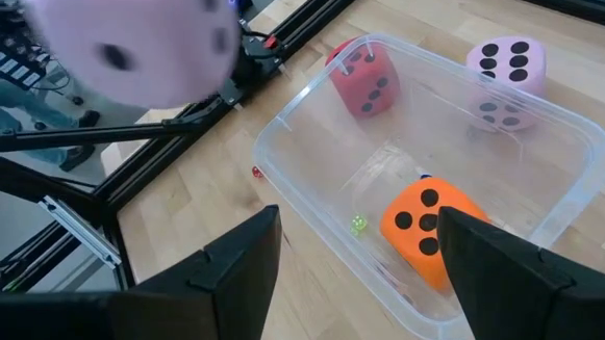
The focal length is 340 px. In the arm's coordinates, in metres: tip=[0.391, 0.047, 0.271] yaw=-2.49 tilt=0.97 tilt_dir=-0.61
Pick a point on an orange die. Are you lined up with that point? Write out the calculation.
Orange die: pixel (427, 223)
Going straight down, the gripper lands at: (460, 318)
Gap right in the image ≈ -0.008 m
Gap up in the image ≈ 0.072 m
Image right, in the arm's axes = (cos(yaw), sin(yaw)) = (cos(-2.49), sin(-2.49)) = (-0.795, -0.606)
Image up, in the arm's axes = (-sin(yaw), cos(yaw)) = (0.606, -0.795)
Move = gap right * image right + gap up * image up = -0.008 * (-0.795, -0.606) + 0.072 * (0.606, -0.795) = (0.050, -0.052) m
Goal = tip + move = (0.391, 0.047) + (0.050, -0.052) = (0.441, -0.005) m
Length of the move = sqrt(0.050^2 + (-0.052)^2) = 0.072 m
Lined up (within 0.02 m)? 0.072 >= 0.02, so no
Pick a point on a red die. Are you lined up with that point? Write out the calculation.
Red die: pixel (362, 77)
Going straight down, the gripper lands at: (460, 318)
Gap right in the image ≈ -0.056 m
Gap up in the image ≈ 0.260 m
Image right, in the arm's axes = (cos(yaw), sin(yaw)) = (cos(-2.49), sin(-2.49)) = (-0.795, -0.606)
Image up, in the arm's axes = (-sin(yaw), cos(yaw)) = (0.606, -0.795)
Move = gap right * image right + gap up * image up = -0.056 * (-0.795, -0.606) + 0.260 * (0.606, -0.795) = (0.202, -0.173) m
Goal = tip + move = (0.391, 0.047) + (0.202, -0.173) = (0.593, -0.126) m
Length of the move = sqrt(0.202^2 + (-0.173)^2) = 0.266 m
Lined up (within 0.02 m)? 0.266 >= 0.02, so no
